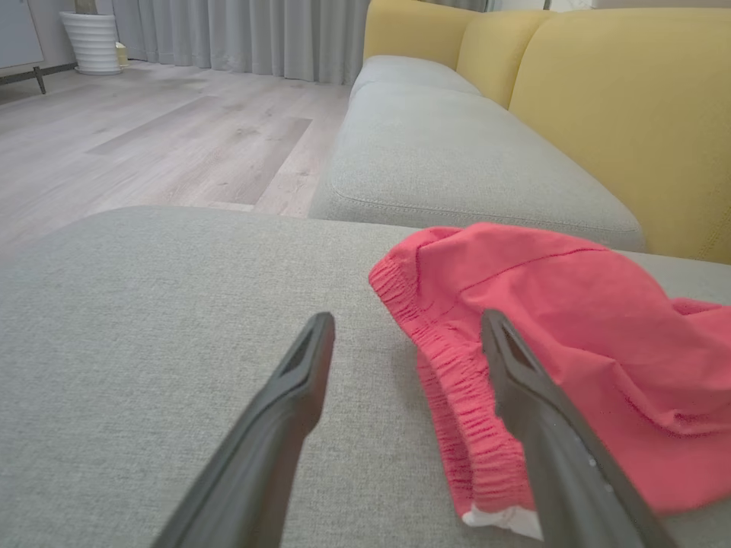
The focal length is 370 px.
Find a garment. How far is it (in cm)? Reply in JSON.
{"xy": [718, 390], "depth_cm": 17.4}
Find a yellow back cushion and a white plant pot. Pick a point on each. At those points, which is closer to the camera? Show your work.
Yellow back cushion: at (718, 107), depth ≈ 56.2 cm
White plant pot: at (91, 35), depth ≈ 238.7 cm
Depths: 56.2 < 238.7
Closer: yellow back cushion
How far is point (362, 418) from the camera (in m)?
0.20
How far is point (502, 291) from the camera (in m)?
0.19
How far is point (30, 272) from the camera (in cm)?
27.6
